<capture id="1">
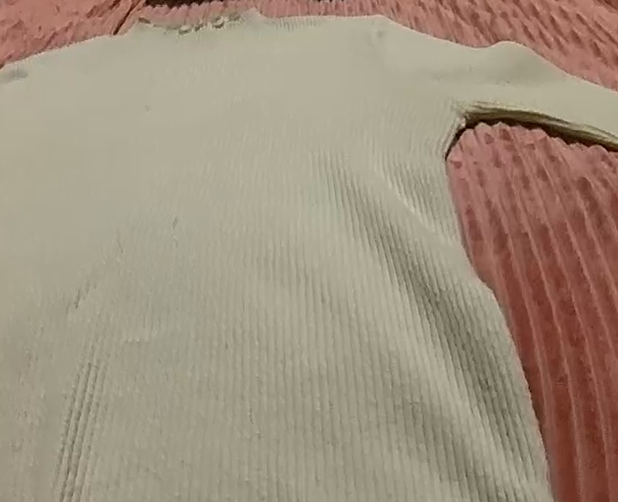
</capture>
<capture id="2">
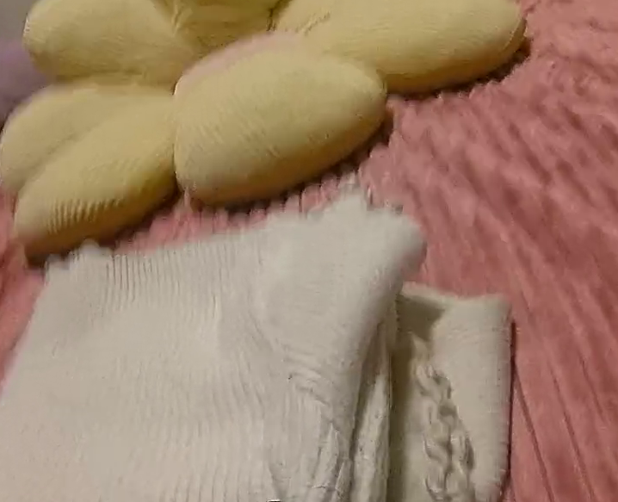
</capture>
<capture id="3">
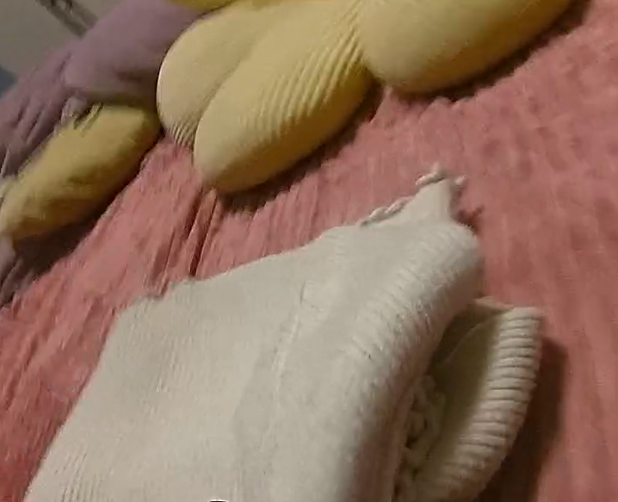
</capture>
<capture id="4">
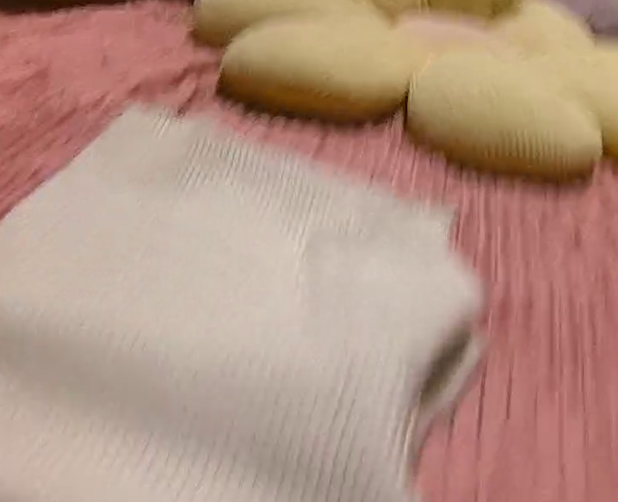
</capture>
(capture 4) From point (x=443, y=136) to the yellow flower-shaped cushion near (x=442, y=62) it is 8.8cm.
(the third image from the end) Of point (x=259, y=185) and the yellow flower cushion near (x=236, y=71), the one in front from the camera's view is point (x=259, y=185).
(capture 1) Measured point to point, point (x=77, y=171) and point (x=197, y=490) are 24.6cm apart.
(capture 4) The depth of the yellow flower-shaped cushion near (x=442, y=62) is 50.9cm.
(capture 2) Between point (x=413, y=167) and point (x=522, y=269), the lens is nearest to point (x=522, y=269).
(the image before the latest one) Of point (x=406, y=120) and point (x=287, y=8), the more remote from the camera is point (x=287, y=8).
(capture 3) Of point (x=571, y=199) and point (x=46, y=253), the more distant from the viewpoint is point (x=46, y=253).
